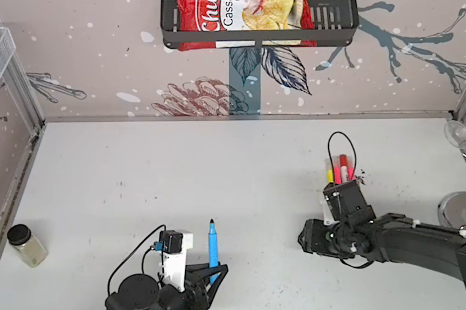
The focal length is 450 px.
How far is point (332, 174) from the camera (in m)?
1.098
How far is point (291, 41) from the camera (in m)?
0.915
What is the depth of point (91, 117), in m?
1.268
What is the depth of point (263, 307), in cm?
89.6
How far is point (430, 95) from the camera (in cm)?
121.8
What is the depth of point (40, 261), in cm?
96.2
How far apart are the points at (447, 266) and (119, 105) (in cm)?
93.8
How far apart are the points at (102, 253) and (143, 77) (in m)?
0.474
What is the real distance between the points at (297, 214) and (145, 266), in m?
0.438
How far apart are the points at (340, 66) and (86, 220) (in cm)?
74.5
